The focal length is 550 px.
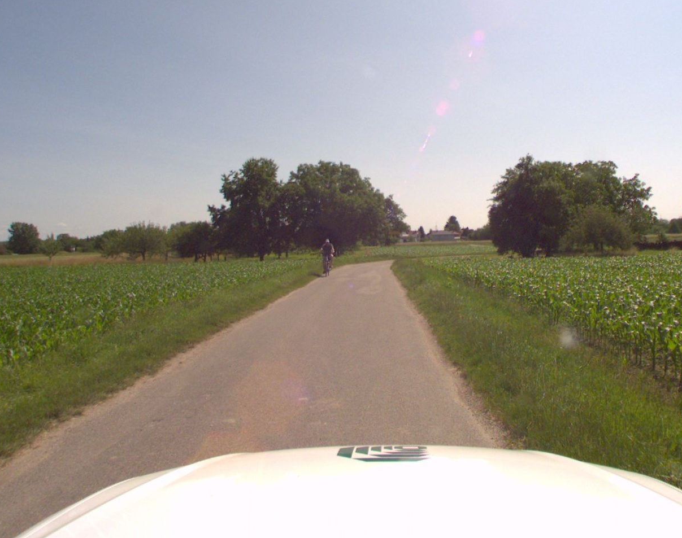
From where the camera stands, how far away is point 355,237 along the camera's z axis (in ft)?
222

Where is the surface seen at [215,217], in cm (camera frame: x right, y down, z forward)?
(-1610, -676, 7188)

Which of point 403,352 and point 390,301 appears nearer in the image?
point 403,352

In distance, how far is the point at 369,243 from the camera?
248 feet

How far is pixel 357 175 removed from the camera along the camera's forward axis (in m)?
70.7

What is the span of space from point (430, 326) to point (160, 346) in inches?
176

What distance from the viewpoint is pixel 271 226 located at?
224 feet

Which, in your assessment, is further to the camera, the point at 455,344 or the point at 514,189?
the point at 514,189

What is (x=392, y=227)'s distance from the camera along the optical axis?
73.4 meters

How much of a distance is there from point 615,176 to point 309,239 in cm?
4085

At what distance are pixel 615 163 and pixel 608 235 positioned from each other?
2929 centimetres

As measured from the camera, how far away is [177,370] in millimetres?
7411

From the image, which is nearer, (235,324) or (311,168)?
(235,324)

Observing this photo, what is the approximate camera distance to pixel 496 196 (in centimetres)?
5332

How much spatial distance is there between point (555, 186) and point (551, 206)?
198cm

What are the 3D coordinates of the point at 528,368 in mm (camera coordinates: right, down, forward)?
(2012, 1047, 5823)

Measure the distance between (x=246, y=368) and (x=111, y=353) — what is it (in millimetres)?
2193

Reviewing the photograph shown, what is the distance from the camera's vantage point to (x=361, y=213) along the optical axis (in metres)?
64.3

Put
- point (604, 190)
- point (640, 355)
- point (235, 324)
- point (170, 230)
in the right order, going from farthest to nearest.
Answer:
point (170, 230) > point (604, 190) > point (235, 324) > point (640, 355)

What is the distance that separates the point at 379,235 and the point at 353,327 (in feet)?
188

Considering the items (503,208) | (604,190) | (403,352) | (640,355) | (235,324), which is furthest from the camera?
(604,190)

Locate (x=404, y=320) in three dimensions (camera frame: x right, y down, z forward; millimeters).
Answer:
(1272, 1001, 10764)

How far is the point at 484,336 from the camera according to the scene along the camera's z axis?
273 inches
